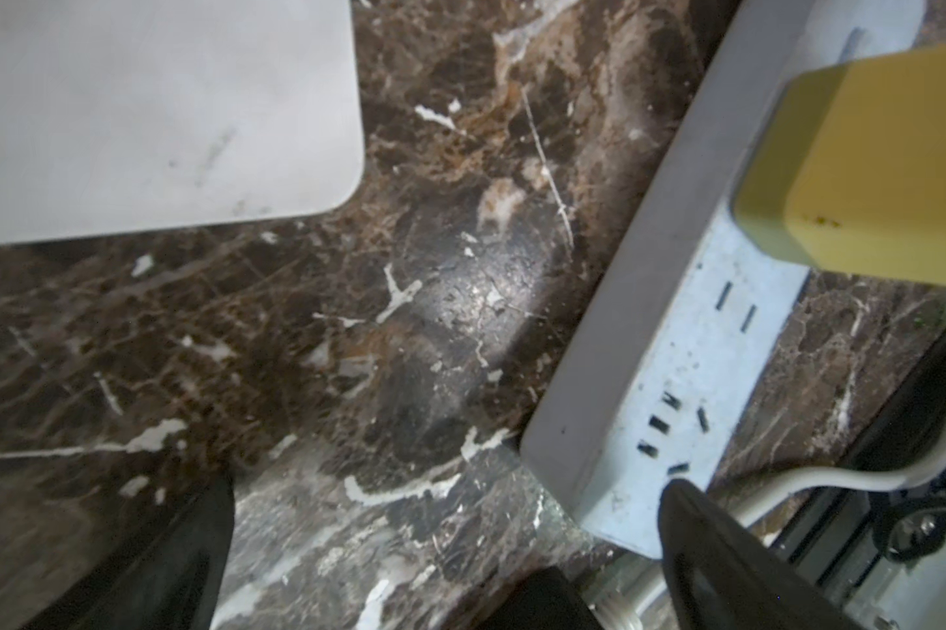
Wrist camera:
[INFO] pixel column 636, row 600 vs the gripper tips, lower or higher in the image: lower
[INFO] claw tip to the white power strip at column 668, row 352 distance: 6.4cm
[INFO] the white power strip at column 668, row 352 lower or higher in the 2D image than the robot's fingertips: higher
